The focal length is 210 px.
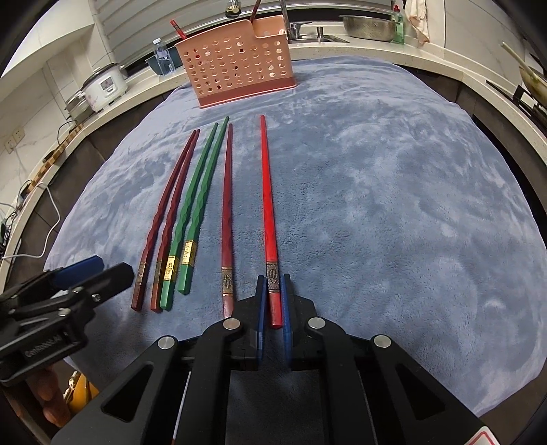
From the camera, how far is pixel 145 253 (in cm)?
15.3

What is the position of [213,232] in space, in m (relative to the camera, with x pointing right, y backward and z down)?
(-0.046, -0.156, 0.002)

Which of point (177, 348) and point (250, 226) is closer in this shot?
point (177, 348)

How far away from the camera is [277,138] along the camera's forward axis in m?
0.21

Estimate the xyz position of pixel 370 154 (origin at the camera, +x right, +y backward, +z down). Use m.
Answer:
(0.087, -0.171, -0.068)

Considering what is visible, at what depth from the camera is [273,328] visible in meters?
0.11

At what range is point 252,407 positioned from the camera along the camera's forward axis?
0.09 m

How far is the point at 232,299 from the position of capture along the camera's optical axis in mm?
123

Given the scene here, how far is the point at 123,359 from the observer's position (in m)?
0.11

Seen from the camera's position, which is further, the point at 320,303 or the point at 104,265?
the point at 104,265

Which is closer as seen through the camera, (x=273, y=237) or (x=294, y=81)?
(x=273, y=237)

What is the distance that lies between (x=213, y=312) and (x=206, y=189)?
0.11 metres

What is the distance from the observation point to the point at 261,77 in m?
0.29

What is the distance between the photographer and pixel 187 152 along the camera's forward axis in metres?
0.23

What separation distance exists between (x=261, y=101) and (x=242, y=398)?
0.35 meters

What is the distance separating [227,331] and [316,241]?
8.3 cm

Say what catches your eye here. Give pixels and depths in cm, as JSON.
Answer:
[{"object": "pink perforated utensil basket", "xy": [236, 73], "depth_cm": 28.3}, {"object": "blue-grey fleece cloth", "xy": [392, 212], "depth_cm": 13.3}, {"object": "bright red chopstick", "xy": [267, 202], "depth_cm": 15.8}]

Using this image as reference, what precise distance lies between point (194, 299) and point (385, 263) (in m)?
0.12
